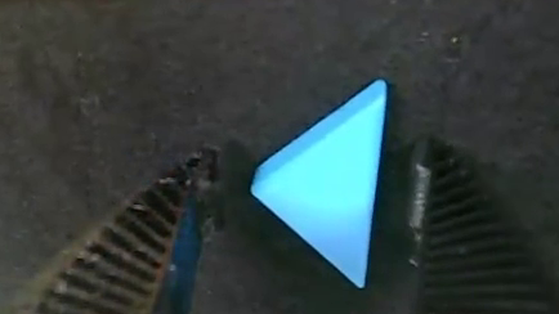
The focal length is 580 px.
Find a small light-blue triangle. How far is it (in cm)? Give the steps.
Pixel: (317, 184)
Edges: (257, 170), (376, 184)
Size in the image = sqrt((376 - 257)^2 + (184 - 170)^2) = 120 px
Actual size: about 2.4 cm
Distance from the camera = focal length * actual size / size in the image = 580 * 2.4 / 120 = 11.6 cm
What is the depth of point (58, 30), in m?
0.112
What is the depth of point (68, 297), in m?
0.088
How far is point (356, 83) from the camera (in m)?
0.109
